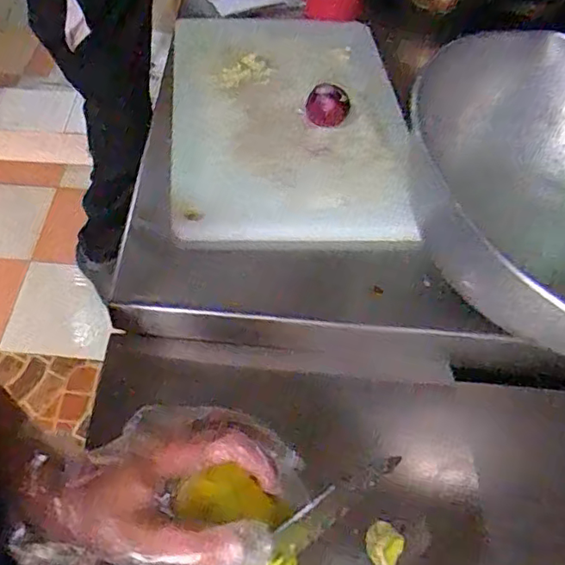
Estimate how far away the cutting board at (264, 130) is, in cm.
59.5
